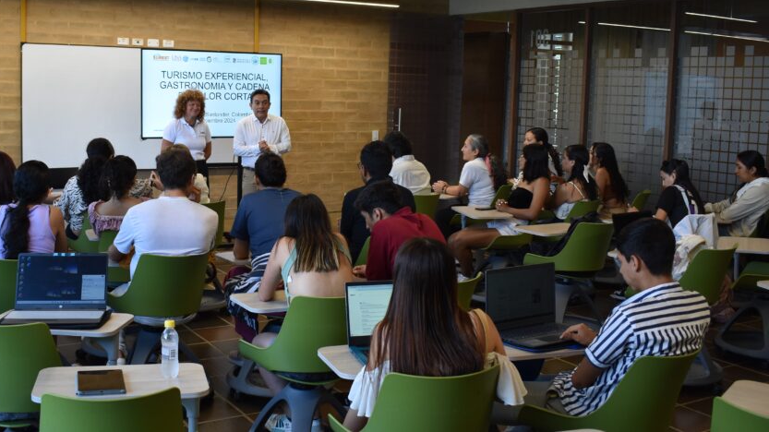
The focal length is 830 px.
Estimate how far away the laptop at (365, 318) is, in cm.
341.0
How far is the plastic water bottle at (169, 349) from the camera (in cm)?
306.2
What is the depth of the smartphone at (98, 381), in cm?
285.1
